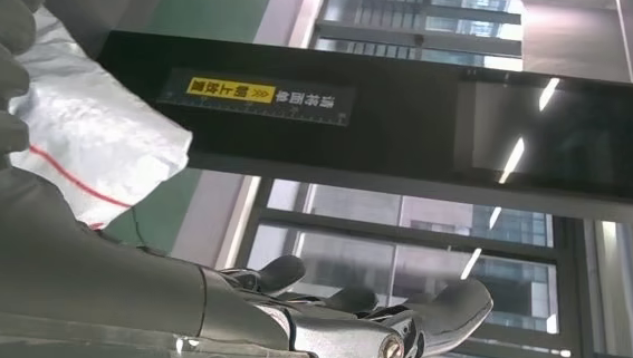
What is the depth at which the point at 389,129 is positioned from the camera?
49.0 centimetres

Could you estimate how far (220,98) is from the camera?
0.524 metres

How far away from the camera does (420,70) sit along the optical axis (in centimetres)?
52.2

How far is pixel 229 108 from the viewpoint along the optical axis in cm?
51.6

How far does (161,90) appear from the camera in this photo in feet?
1.755

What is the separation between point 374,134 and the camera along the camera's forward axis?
0.488 meters

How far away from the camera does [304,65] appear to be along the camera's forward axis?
53.9 centimetres

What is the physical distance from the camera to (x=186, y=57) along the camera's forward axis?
1.822ft
